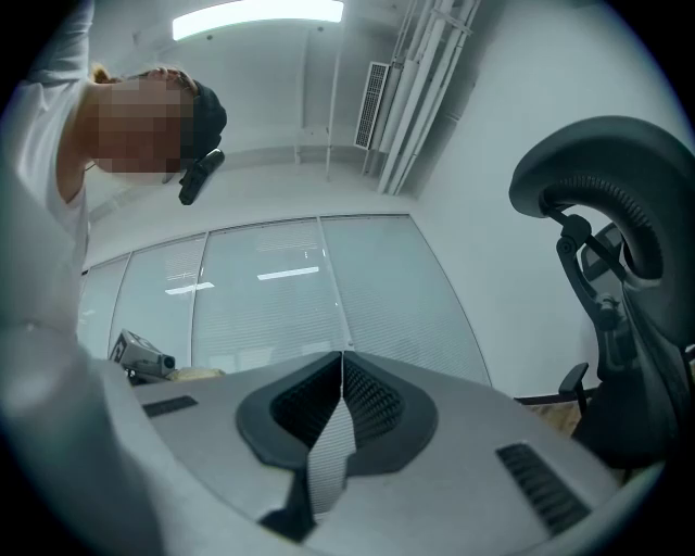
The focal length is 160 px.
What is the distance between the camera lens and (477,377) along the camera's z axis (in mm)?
1010

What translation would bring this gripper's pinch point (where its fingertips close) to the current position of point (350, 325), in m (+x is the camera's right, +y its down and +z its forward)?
(0.028, 0.301, 1.009)

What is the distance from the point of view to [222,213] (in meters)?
1.461

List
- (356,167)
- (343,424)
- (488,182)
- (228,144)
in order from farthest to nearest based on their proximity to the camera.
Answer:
1. (356,167)
2. (228,144)
3. (488,182)
4. (343,424)

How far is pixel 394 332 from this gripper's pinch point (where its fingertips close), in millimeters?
1144

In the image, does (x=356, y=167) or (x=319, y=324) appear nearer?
(x=319, y=324)

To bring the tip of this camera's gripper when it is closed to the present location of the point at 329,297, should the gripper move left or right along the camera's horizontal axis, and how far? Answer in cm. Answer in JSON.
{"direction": "left", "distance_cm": 12.3}

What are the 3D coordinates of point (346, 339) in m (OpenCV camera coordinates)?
(-0.002, 0.436, 1.060)

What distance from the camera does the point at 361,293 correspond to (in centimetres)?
125.0

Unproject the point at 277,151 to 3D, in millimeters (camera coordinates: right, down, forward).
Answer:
(-974, -1721, 1875)

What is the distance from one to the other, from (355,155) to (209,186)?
2139 millimetres

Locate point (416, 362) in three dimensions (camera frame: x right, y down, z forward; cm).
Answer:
(49.2, 62.4, 103.7)

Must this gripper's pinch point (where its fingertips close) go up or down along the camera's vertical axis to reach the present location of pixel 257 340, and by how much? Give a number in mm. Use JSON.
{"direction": "down", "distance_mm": 381}

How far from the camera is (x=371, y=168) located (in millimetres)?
2112

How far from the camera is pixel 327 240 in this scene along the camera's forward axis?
1466mm

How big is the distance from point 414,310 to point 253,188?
7.223ft

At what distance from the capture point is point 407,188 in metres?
2.172

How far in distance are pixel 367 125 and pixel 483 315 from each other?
2.144 meters

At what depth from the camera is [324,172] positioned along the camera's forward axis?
2053 millimetres

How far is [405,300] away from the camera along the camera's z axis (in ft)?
4.193

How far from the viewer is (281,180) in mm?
1846

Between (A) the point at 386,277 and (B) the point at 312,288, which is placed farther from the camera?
(A) the point at 386,277

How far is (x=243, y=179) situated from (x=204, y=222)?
2.707 feet

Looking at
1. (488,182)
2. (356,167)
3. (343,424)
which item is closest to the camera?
(343,424)

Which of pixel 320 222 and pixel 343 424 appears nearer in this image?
pixel 343 424

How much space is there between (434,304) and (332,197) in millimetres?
1560

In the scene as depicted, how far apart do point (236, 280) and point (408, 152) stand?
2131mm
